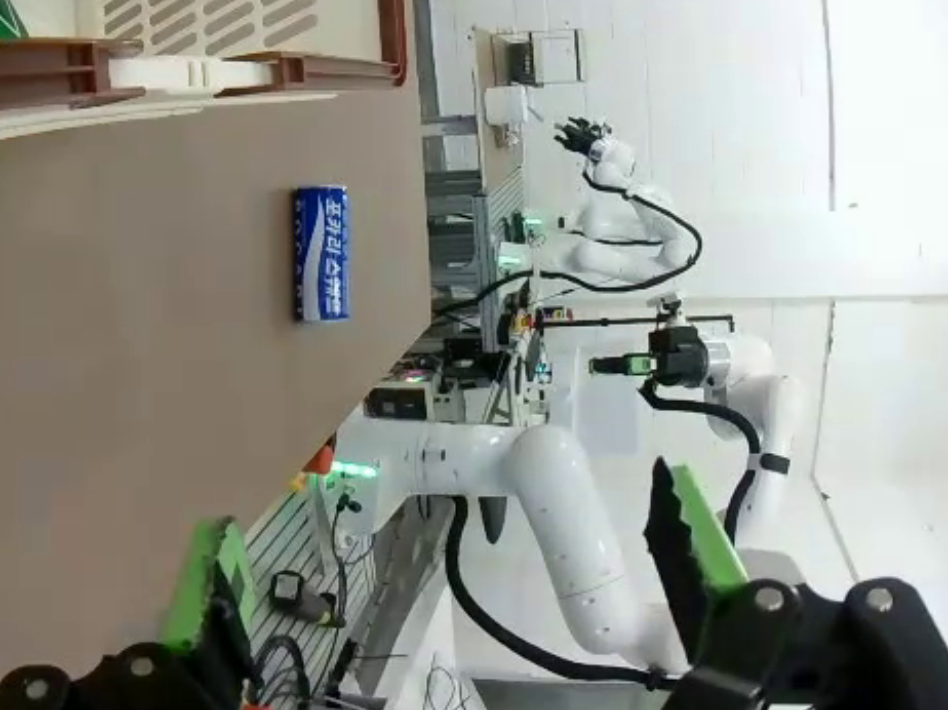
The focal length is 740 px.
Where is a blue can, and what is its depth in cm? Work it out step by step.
Position in the image: (319, 206)
Edge pixels: (322, 187), (322, 321)
Size in the image = 321 - 187 = 134 px
Real size ~ 12.8 cm
Depth = focal length * real size / size in the image = 740 * 12.8 / 134 = 70.7 cm
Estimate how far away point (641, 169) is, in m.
3.827
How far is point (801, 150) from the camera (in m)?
3.517
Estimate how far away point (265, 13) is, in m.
0.374
